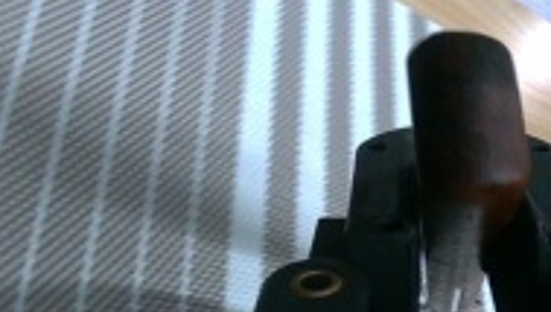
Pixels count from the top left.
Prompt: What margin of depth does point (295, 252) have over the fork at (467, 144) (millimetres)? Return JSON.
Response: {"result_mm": 124}

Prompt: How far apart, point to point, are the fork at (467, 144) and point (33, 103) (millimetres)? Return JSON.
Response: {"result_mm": 129}

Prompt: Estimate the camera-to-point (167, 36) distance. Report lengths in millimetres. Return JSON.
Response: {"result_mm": 203}

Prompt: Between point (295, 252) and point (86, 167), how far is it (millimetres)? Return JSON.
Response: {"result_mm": 66}

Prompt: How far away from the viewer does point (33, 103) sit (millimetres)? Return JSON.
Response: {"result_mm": 173}

